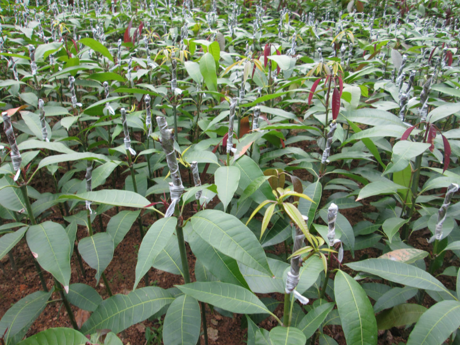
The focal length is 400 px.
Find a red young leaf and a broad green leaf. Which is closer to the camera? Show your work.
Red young leaf: pixel (446, 153), depth: about 61.3 cm
Broad green leaf: pixel (399, 273), depth: about 52.5 cm
Comparison: 52.5 < 61.3
Closer to the camera: broad green leaf
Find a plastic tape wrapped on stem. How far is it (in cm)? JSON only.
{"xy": [171, 164], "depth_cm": 48.7}
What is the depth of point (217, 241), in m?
0.480
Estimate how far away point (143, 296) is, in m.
0.578
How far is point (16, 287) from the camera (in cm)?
86.9
